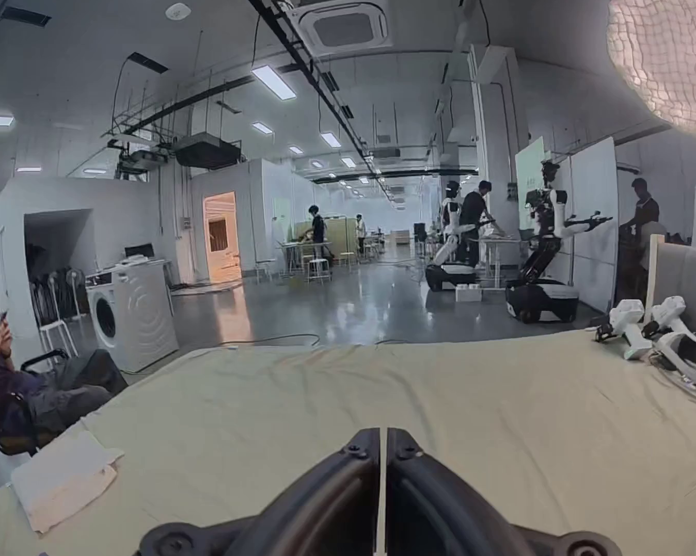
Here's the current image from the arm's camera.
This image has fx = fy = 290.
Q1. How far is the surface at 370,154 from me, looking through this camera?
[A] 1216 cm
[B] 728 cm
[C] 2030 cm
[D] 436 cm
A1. B

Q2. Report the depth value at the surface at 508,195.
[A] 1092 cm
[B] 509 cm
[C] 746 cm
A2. B

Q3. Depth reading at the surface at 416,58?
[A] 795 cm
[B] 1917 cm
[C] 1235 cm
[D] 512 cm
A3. D

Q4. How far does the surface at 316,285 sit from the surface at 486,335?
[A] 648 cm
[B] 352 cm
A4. B

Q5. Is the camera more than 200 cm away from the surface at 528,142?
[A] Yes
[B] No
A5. A

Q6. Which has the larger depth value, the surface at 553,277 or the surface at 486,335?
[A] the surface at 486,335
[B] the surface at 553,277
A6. B

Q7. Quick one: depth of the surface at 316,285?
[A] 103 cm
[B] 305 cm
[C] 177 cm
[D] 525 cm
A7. D

